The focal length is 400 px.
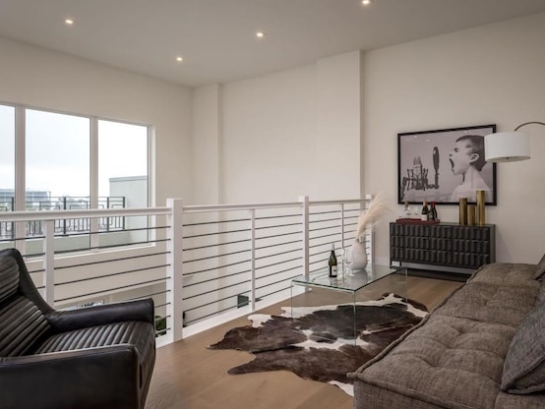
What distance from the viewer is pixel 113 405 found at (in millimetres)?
1544

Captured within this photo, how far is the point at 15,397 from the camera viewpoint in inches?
58.9

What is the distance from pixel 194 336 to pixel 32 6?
156 inches

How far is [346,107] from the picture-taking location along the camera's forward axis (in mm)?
5761

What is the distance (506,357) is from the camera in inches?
59.6

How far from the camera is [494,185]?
4.74 metres

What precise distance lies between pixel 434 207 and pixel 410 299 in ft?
4.92

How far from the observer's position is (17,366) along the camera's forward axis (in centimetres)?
150

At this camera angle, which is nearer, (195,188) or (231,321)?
(231,321)

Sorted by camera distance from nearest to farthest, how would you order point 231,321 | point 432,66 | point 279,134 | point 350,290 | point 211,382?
point 211,382, point 350,290, point 231,321, point 432,66, point 279,134

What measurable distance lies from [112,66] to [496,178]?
5773 millimetres

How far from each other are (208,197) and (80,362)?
615 centimetres

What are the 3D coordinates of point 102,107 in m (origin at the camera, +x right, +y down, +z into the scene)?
(-2.64, -1.52, 6.36)

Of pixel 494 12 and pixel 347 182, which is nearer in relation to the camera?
pixel 494 12

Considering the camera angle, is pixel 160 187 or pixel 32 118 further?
pixel 160 187

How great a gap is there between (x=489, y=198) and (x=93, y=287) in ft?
18.5

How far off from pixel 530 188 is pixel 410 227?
1.40 metres

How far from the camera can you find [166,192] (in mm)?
7347

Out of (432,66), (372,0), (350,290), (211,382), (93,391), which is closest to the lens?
(93,391)

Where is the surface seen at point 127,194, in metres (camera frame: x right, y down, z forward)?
(-2.45, -0.18, 6.92)

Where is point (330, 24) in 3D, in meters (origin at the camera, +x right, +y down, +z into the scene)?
(0.70, -2.19, 4.81)

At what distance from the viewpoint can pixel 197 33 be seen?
16.9 ft

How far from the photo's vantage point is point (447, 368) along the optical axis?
1.52 meters
